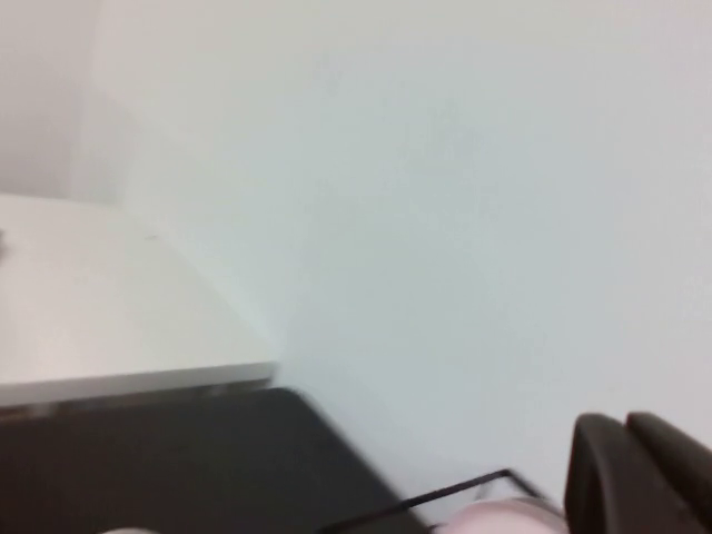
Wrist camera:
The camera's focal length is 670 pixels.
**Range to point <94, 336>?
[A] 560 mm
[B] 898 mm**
[B]

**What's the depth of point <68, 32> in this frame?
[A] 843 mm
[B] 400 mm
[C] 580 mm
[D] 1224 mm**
[D]

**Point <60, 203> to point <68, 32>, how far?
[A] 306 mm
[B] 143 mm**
[A]

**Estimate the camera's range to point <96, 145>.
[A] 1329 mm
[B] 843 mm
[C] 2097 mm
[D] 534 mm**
[A]

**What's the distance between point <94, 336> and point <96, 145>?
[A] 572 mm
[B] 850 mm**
[A]

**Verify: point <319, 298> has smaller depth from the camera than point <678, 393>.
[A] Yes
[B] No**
[B]

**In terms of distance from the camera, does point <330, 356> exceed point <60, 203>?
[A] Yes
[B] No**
[B]

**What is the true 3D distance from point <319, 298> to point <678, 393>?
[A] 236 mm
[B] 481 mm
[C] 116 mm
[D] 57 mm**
[B]

